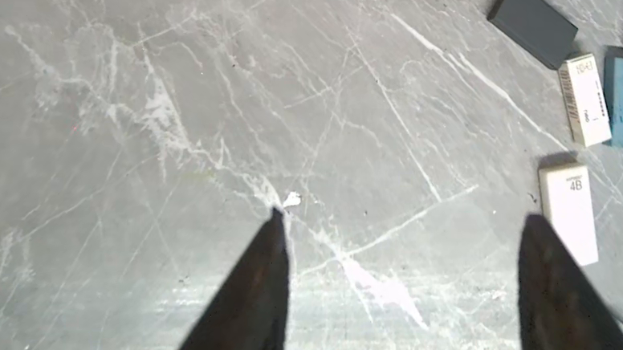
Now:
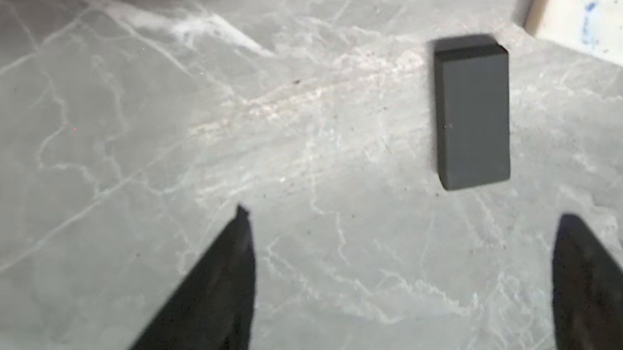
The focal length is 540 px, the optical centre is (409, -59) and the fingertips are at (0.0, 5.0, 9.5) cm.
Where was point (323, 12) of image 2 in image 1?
[465, 306]
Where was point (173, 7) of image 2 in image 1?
[380, 273]
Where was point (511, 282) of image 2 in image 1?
out of view
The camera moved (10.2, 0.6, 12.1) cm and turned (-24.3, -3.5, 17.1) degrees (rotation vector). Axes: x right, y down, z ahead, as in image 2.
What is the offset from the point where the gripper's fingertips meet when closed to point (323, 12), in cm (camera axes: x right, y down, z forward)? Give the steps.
Match in image 1: (465, 306)
Lens distortion: small
Corrected for the turn = (465, 306) rotated by (24.3, 3.5, -17.1) degrees = (546, 8)
Disparity in x = 546 − 323 = 223 px
Pixels from centre = 546 − 409 = 137 px
Depth = (focal length × move right − pixels from centre × move ahead) / disparity = (540 × 10.2 − 137 × 12.1) / 223 = (5508 − 1657.7) / 223 = 3850.3 / 223 = 17.3 cm
Right of the camera ≈ -2.7 cm
Down from the camera ≈ 2.1 cm
From the fingertips = (right, down, depth) − fingertips = (-2.7, 2.1, 17.3) − (0.0, 5.0, 9.5) = (-2.7, -2.9, 7.8) cm
Between the fingers? no
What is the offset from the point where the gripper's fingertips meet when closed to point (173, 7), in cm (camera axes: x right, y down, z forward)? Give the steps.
Match in image 1: (380, 273)
Lens distortion: small
Corrected for the turn = (380, 273) rotated by (24.3, 3.5, -17.1) degrees = (469, 4)
Disparity in x = 469 − 173 = 296 px
Pixels from centre = 469 − 409 = 60 px
Depth = (focal length × move right − pixels from centre × move ahead) / disparity = (540 × 10.2 − 60 × 12.1) / 296 = (5508 − 726) / 296 = 4782 / 296 = 16.2 cm
Right of the camera = (x − centre x) × depth / focal length = (173 − 409) × 16.2 / 540 = -7.1 cm
Down from the camera = (y − centre y) × depth / focal length = (7 − (-59)) × 16.2 / 540 = 2.0 cm
From the fingertips = (right, down, depth) − fingertips = (-7.1, 2.0, 16.2) − (0.0, 5.0, 9.5) = (-7.1, -3.0, 6.7) cm
Between the fingers? no
